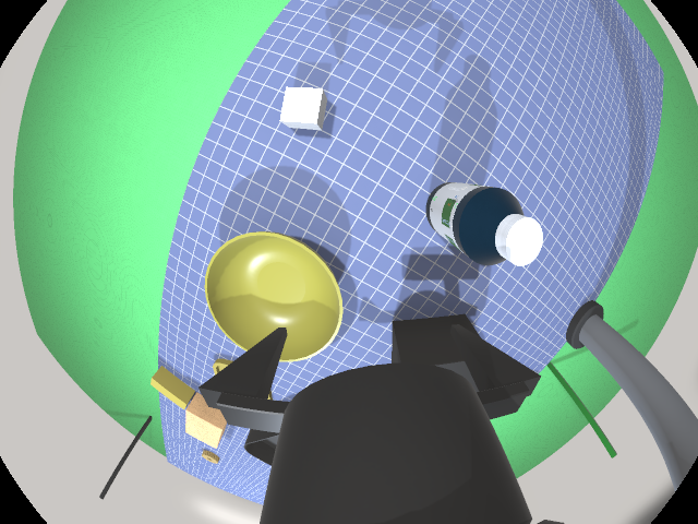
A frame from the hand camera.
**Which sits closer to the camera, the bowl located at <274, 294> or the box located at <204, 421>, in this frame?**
the bowl

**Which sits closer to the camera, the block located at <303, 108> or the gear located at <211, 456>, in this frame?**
the block

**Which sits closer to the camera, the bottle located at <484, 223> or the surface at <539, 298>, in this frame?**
the bottle located at <484, 223>

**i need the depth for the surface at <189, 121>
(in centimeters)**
roughly 91.2 cm

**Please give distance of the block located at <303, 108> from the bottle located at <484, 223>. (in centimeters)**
roughly 17.3 cm

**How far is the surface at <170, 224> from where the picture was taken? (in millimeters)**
roughly 1093 mm

